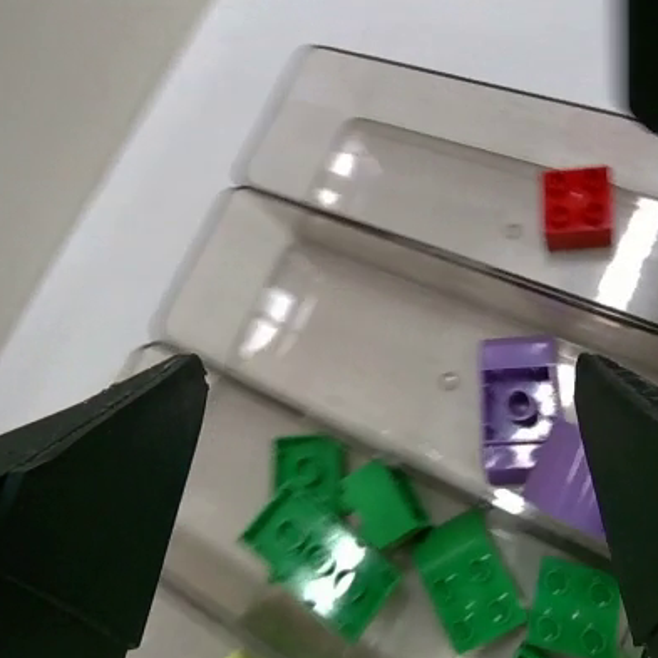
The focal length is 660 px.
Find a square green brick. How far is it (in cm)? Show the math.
Location: (575, 618)
Edge pixels: (568, 654), (590, 568)
Span in pixels = √((590 - 568)² + (654 - 568)²) = 89 px
True span ≈ 3.1 cm
Depth = focal length × true span / span in pixels = 660 × 3.1 / 89 = 23.0 cm
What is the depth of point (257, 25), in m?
0.40
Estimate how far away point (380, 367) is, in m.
0.31
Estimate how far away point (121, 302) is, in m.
0.37
